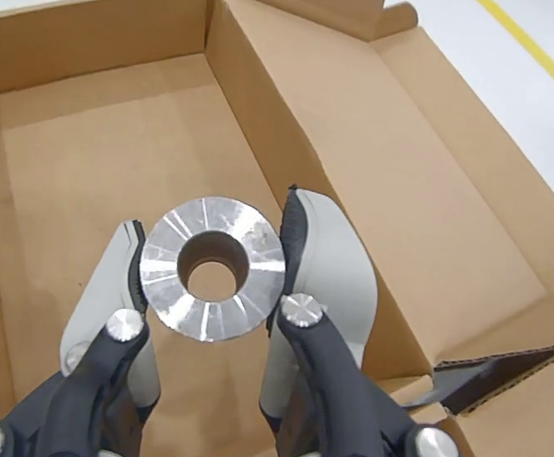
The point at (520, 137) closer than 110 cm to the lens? No.
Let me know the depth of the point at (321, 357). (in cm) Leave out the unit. 8.2
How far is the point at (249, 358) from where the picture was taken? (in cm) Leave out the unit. 25.1
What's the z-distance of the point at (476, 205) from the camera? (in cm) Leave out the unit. 36.1
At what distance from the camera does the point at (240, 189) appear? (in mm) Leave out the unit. 302
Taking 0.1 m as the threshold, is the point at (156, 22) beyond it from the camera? Yes.
